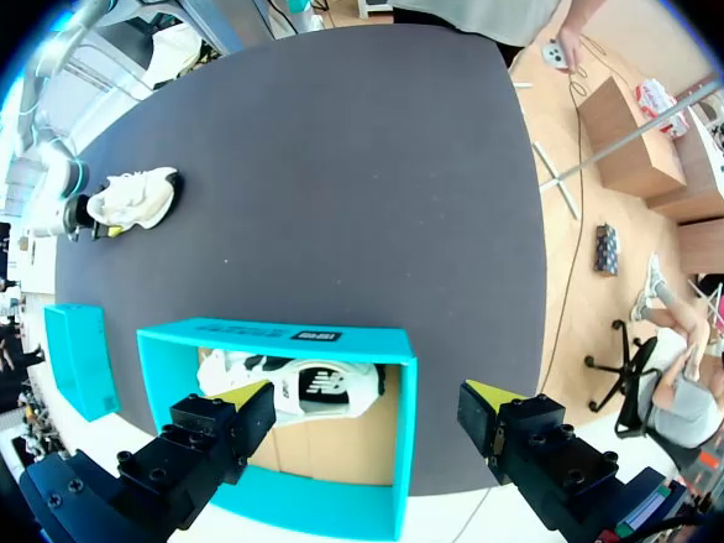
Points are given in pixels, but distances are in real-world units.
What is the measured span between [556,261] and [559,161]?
563mm

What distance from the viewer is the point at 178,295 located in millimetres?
406

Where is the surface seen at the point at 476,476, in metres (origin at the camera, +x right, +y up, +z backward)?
(0.209, -0.375, -0.336)

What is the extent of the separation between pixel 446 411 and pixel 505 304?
0.189m

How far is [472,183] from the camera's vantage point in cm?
36.1

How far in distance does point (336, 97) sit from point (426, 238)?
0.298m

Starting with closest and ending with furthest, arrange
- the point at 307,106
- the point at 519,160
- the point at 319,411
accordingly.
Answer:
the point at 319,411
the point at 519,160
the point at 307,106

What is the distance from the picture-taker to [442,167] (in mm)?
367

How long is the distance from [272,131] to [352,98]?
5.98 inches

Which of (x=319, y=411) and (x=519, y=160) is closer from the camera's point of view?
(x=319, y=411)

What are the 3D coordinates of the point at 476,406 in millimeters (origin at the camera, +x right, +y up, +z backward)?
(45, -52, -85)

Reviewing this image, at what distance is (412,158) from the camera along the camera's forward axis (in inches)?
14.65

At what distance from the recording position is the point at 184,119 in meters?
0.429

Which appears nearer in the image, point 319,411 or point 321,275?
point 319,411

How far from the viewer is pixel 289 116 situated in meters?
0.397

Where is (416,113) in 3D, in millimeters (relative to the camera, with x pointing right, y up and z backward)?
(89, 266, -374)

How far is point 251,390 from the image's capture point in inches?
3.57

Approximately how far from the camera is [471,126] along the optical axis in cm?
36.4

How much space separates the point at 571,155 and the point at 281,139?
152.5 centimetres

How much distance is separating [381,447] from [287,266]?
325mm

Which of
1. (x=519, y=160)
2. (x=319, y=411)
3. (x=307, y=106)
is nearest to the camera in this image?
(x=319, y=411)

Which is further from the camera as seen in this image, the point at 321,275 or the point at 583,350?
the point at 583,350

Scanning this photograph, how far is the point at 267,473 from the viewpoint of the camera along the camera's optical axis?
358 millimetres
